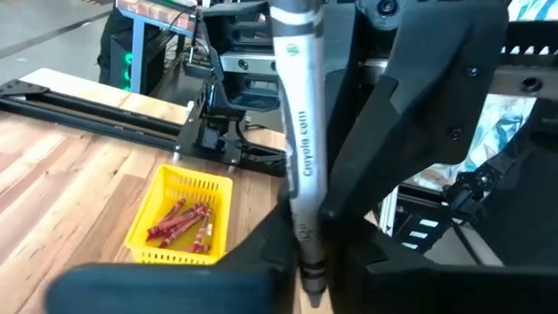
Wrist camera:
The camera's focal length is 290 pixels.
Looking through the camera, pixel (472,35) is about 0.087 meters away.
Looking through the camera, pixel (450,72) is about 0.092 meters away.
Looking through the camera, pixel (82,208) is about 0.409 meters away.
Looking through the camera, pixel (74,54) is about 2.623 meters away.
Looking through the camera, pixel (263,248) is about 0.064 meters away.
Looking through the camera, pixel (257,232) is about 0.072 meters away.
